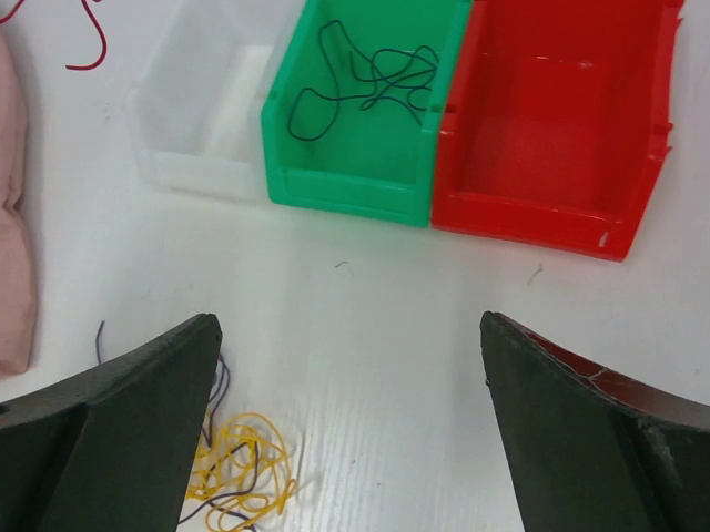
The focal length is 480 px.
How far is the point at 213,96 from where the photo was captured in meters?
0.44

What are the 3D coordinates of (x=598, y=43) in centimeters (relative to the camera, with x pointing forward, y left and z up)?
(34.4, -17.5, 16.0)

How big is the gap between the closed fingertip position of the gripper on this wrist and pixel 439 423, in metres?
0.18

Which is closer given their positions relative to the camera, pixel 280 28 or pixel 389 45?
pixel 389 45

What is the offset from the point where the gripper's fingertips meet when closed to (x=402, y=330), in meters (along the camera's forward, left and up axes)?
(0.180, -0.035, -0.027)

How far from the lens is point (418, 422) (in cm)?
30.7

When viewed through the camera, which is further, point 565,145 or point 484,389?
point 565,145

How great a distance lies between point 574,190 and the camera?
1.098 ft

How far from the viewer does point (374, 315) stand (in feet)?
1.11

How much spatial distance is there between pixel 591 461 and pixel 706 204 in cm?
30.8

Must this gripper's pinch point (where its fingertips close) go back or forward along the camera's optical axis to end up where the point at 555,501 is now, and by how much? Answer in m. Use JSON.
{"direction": "back", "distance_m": 0.053}

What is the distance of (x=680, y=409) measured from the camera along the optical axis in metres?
0.07

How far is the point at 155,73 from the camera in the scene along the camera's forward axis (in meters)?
0.37

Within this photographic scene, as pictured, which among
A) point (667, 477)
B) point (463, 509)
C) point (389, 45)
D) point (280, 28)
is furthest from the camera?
point (280, 28)

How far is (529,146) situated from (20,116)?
48.9cm

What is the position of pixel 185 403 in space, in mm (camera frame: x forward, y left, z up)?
(121, 43, -35)

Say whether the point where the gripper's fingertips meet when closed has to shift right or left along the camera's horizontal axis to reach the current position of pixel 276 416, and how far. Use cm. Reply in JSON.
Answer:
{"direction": "left", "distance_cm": 5.1}

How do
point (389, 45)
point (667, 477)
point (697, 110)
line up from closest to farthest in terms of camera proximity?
point (667, 477) < point (697, 110) < point (389, 45)

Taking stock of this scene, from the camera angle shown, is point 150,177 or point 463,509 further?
point 150,177

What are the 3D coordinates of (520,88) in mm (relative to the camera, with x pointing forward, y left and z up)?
(371, -129, 138)

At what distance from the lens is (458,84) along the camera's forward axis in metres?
0.29

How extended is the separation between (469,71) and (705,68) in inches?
7.54

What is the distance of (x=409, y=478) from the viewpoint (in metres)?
0.30

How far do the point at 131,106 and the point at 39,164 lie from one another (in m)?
0.18

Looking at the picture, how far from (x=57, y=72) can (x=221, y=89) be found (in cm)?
21.4

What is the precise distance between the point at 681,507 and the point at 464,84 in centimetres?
27.2

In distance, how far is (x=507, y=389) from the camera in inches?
4.91
